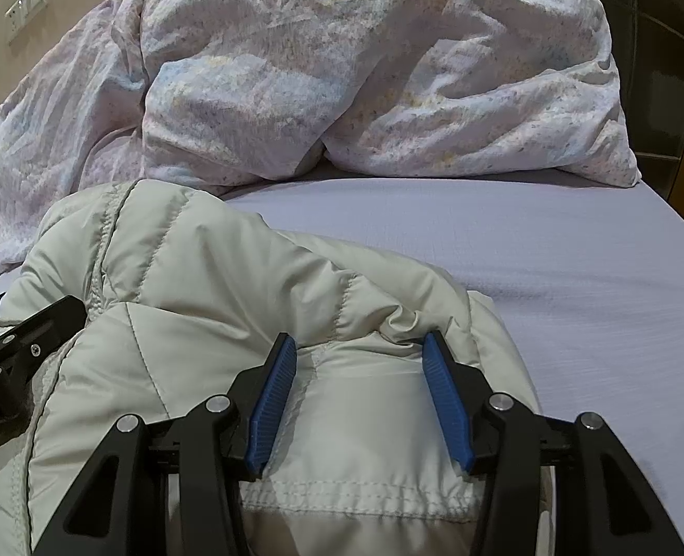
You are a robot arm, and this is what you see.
the spot at [585, 211] vs the spot at [99, 267] closest:
spot at [99, 267]
the spot at [365, 108] distance from viewpoint (cm):
26
the spot at [326, 0] range from camera (cm):
19
closer to viewer the spot at [330, 176] vs the spot at [409, 288]:
spot at [409, 288]
